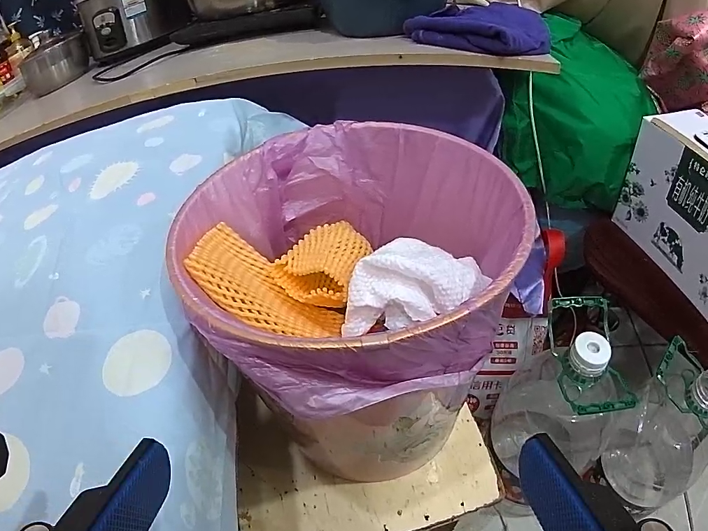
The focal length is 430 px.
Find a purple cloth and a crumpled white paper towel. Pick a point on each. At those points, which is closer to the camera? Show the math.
Purple cloth: at (476, 28), depth: about 43.8 cm
Crumpled white paper towel: at (413, 280), depth: about 28.7 cm
Compare the depths: 28.7 < 43.8
Answer: crumpled white paper towel
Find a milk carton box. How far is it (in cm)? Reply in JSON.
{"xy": [700, 203], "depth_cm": 45.6}
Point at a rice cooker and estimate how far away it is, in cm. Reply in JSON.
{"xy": [119, 17], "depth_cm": 65.6}
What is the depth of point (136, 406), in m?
0.223
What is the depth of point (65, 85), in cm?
74.1
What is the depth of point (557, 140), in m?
0.603
